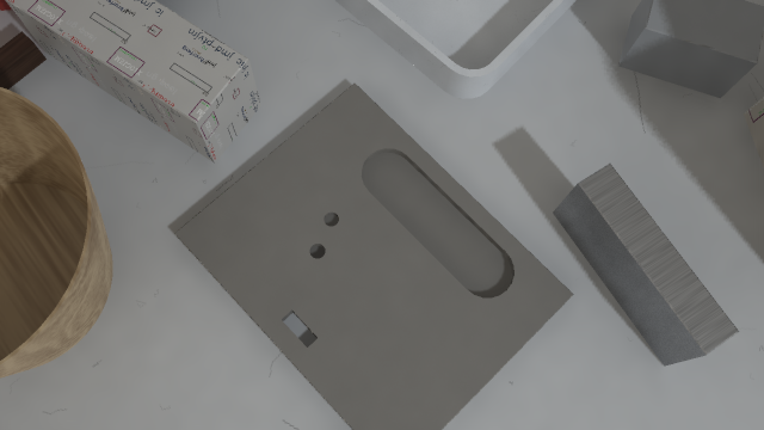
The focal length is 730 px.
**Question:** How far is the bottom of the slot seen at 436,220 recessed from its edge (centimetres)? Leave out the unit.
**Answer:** 0.7

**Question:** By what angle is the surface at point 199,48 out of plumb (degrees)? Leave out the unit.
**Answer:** 90

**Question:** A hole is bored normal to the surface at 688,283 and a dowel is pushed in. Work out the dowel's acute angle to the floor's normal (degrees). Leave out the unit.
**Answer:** 0

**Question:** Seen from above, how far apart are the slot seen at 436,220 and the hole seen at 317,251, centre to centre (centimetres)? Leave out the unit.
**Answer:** 7.1

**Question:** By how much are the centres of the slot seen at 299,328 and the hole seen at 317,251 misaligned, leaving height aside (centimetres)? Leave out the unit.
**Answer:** 4.5

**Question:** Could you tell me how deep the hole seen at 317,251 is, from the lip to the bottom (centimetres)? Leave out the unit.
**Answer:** 0.6

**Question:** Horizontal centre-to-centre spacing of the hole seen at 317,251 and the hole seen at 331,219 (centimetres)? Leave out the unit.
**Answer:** 2.0

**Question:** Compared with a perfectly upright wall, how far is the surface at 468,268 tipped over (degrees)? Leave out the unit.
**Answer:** 90

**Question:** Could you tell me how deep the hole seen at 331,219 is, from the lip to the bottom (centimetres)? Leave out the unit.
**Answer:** 0.4

